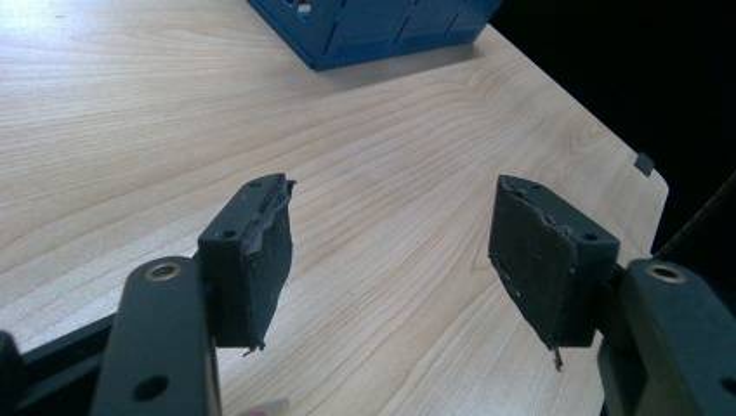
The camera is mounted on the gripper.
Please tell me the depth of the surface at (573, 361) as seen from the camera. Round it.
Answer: 0.21 m
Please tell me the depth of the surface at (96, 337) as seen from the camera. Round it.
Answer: 0.07 m
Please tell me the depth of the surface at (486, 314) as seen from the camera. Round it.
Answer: 0.21 m
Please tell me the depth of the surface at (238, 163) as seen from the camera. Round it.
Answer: 0.20 m
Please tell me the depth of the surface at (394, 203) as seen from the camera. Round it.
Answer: 0.23 m
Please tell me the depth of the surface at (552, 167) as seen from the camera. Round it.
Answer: 0.34 m
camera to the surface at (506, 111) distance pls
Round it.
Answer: 0.36 m
